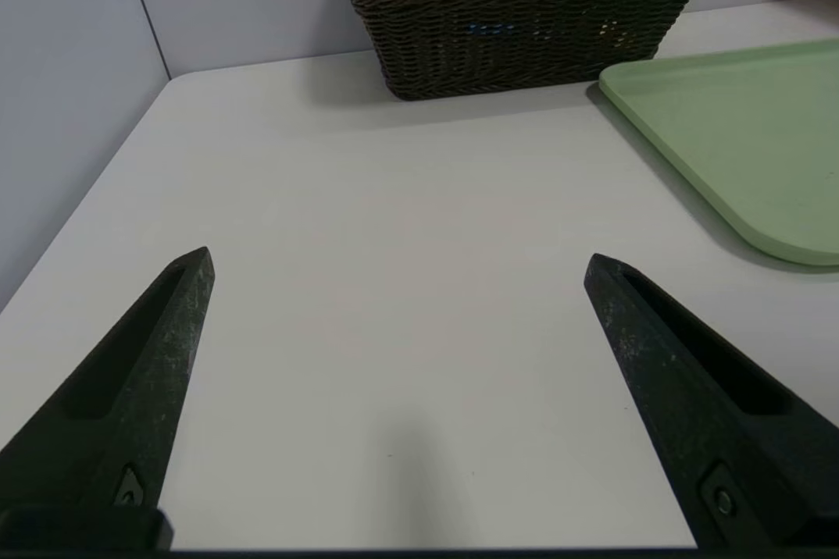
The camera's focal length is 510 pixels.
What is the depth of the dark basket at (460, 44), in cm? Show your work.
Actual span ≈ 24.0 cm
Edge pixels: (375, 48), (656, 48)
Apparent span = 656 - 375 = 281 px
Depth = focal length * actual span / apparent span = 510 * 24.0 / 281 = 43.6 cm
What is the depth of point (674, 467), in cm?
8.9
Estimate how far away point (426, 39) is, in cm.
40.3
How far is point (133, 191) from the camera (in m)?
0.390
